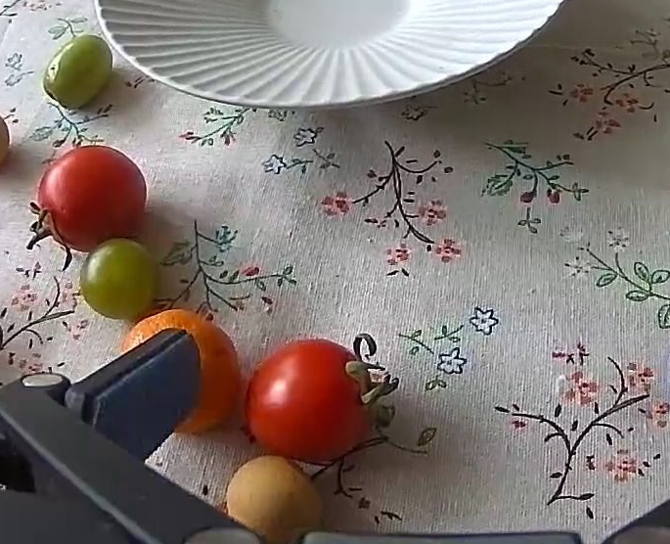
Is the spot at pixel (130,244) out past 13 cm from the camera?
yes
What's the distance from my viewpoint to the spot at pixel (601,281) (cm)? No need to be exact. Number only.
24
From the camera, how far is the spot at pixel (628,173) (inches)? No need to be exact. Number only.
10
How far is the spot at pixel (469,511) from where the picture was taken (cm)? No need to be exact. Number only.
20
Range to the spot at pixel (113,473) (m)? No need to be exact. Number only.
0.07
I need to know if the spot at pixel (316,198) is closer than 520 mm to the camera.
yes
